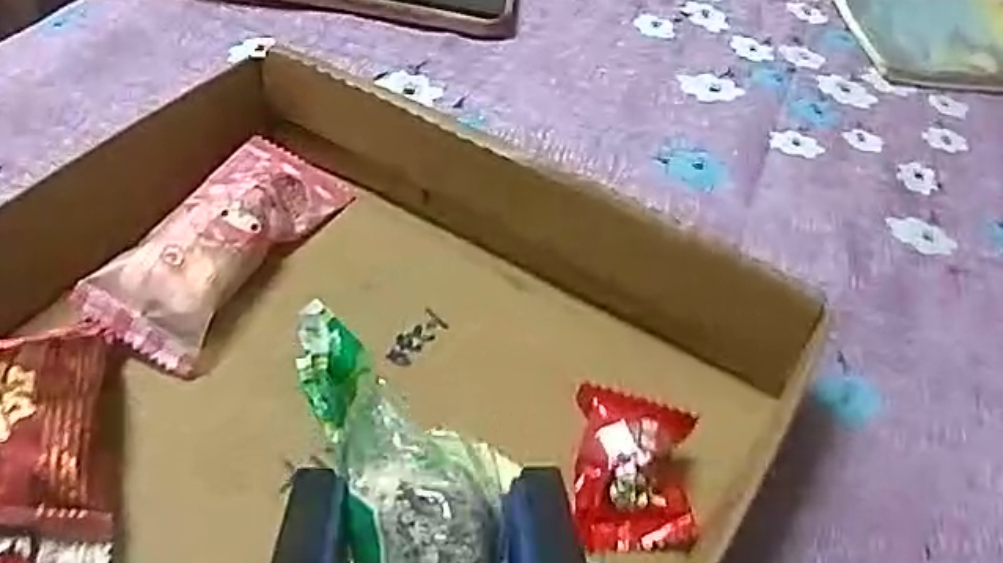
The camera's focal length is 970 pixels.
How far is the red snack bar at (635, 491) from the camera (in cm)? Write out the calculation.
Actual span ≈ 3.8 cm
Edges: (635, 395), (635, 551)
Span in the image = 551 - 395 = 156 px
Depth = focal length * actual span / span in the image = 970 * 3.8 / 156 = 23.6 cm
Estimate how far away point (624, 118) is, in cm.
35.6
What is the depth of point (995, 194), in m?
0.330
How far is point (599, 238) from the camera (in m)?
0.270
